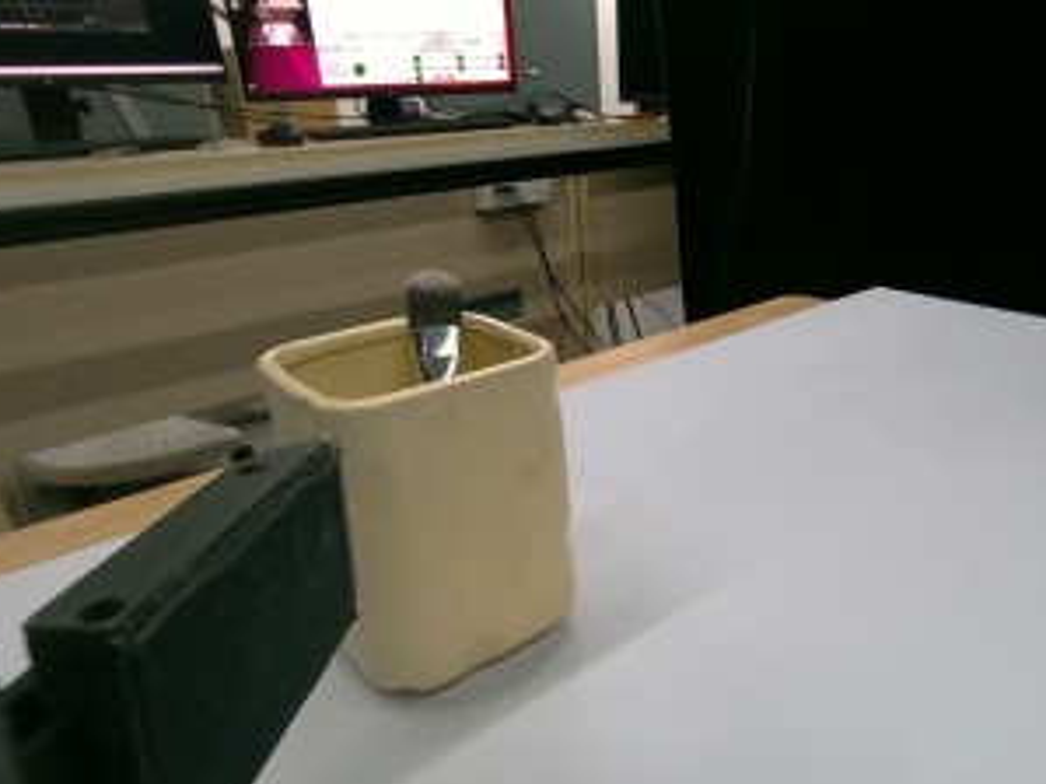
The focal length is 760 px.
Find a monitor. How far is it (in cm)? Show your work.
Position in the image: (376, 50)
Edges: (236, 61), (516, 61)
Apparent span = 516 − 236 = 280 px
Actual span ≈ 60.8 cm
Depth = focal length × actual span / apparent span = 760 × 60.8 / 280 = 165.0 cm
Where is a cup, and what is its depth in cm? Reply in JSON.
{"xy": [453, 446], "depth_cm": 23.2}
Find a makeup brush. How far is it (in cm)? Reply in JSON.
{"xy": [432, 292], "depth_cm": 28.5}
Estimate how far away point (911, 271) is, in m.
1.333
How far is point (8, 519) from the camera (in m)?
1.204
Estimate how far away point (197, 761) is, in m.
0.062
